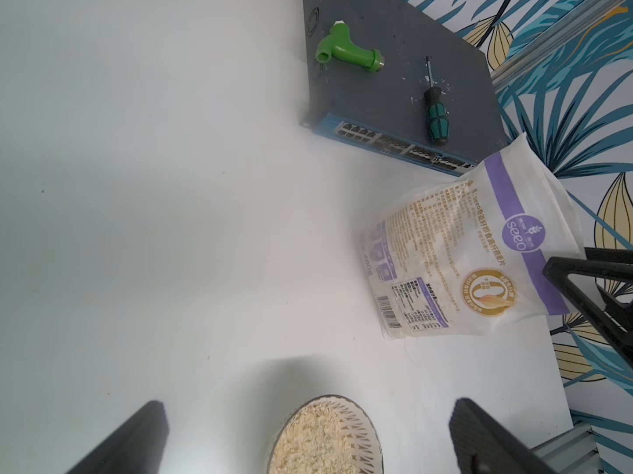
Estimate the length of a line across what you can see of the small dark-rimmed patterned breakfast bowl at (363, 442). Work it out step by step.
Real span ≈ 10.3 cm
Opposite edges: (270, 451), (381, 451)
Apparent span = 381 − 270 = 111 px
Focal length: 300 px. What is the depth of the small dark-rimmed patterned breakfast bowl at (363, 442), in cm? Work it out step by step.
Distance from the camera = focal length × real span ÷ apparent span = 300 × 10.3 ÷ 111 = 27.8 cm
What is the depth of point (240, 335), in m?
0.293
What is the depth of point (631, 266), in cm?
19.4
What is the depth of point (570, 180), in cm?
61.3
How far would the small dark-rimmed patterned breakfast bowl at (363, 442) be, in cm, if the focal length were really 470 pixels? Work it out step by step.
Distance from the camera = focal length × real span ÷ apparent span = 470 × 10.3 ÷ 111 = 43.6 cm
